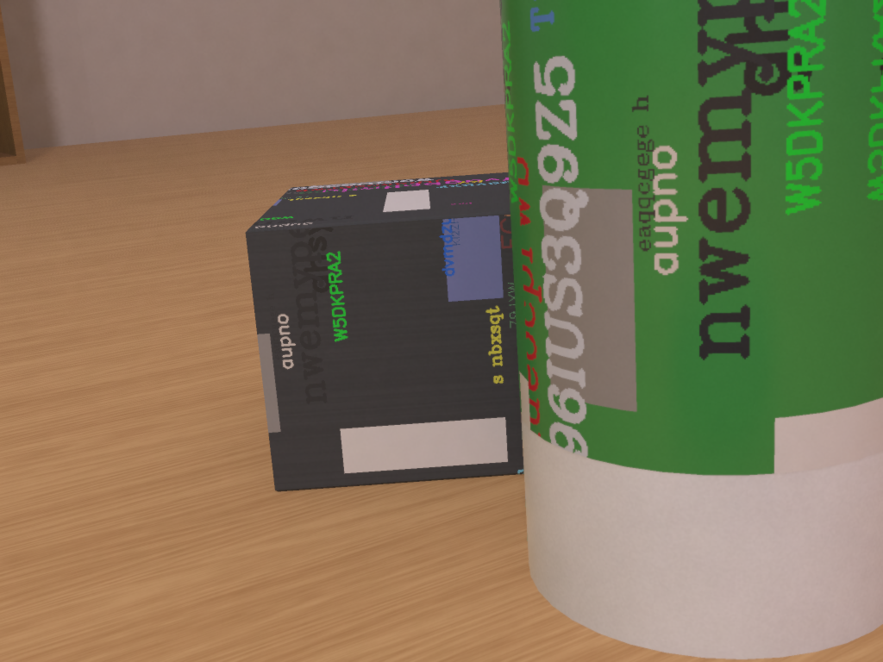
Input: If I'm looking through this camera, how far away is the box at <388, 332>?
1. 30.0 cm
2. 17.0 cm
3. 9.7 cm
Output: 1
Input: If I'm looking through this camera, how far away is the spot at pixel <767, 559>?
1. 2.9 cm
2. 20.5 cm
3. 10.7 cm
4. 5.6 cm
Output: 2
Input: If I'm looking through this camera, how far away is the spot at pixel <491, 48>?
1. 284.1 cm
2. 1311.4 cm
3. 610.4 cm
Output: 1
